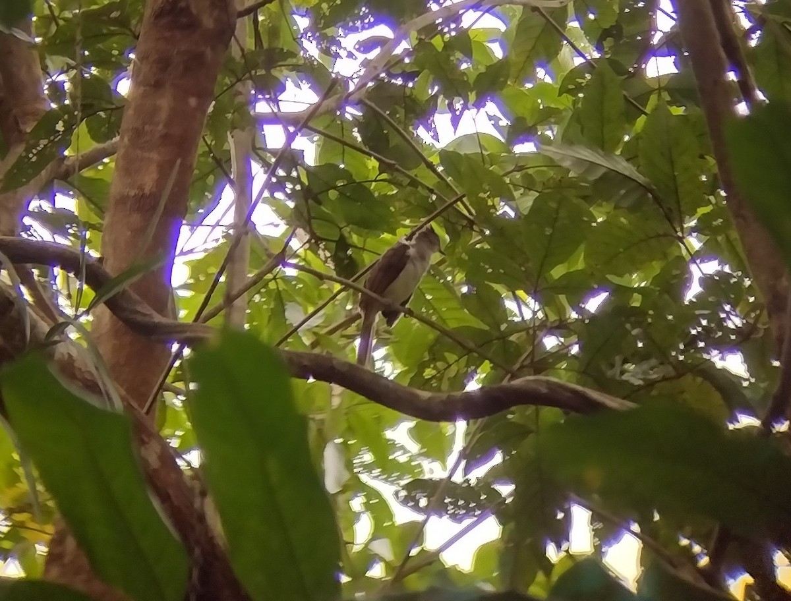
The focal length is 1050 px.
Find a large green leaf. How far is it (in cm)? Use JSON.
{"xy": [673, 161], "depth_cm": 132.1}
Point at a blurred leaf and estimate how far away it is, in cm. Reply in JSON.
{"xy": [600, 169], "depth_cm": 136.3}
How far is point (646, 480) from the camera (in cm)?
91.9
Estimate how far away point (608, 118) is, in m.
1.412
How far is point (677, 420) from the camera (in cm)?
91.6
